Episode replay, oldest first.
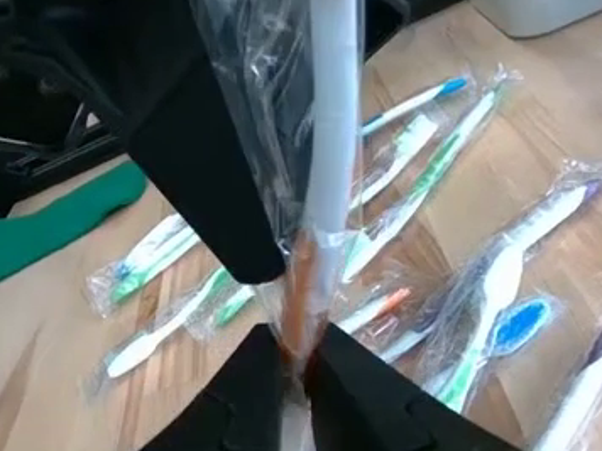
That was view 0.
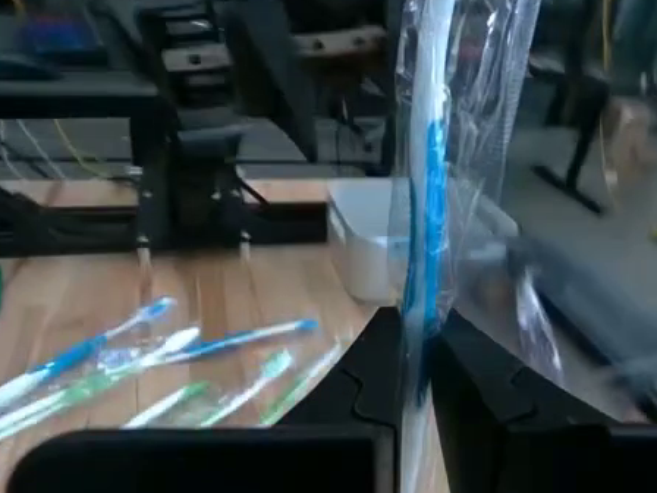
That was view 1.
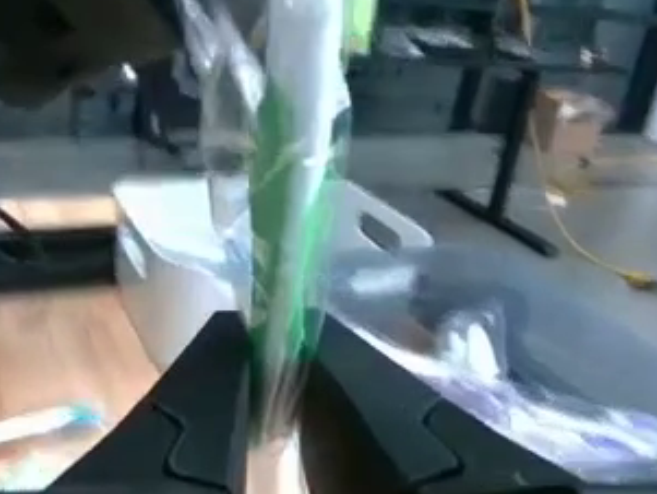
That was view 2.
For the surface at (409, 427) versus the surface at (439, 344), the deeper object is the surface at (439, 344).
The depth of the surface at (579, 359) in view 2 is 44.6 cm.
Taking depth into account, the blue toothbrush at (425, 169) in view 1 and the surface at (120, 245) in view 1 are 50.2 cm apart.
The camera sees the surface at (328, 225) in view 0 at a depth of 9.1 cm.
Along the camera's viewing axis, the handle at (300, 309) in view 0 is 9.4 cm out.
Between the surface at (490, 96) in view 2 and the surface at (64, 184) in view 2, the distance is 281.4 cm.
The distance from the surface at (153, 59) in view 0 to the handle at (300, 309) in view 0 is 5.2 cm.
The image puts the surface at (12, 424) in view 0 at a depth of 30.9 cm.
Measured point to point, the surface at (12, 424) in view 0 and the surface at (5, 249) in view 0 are 23.0 cm apart.
